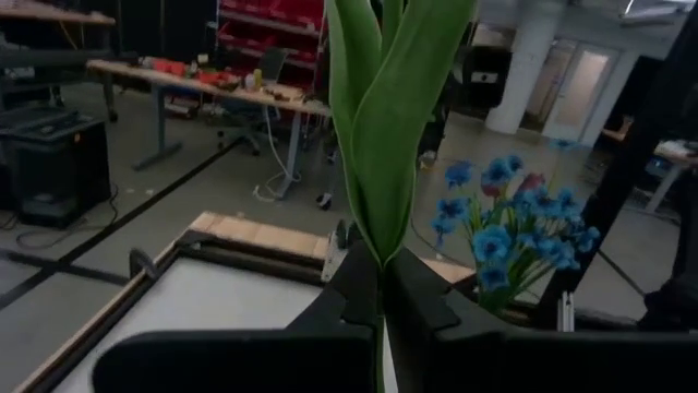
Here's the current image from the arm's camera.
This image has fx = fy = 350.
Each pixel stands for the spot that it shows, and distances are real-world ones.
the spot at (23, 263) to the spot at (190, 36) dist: 3.25 metres
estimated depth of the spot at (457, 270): 0.85 metres
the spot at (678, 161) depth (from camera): 4.09 metres
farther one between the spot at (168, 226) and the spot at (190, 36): The spot at (190, 36)
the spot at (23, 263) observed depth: 1.79 metres
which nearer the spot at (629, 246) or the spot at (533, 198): The spot at (533, 198)
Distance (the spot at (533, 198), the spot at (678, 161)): 5.22 metres
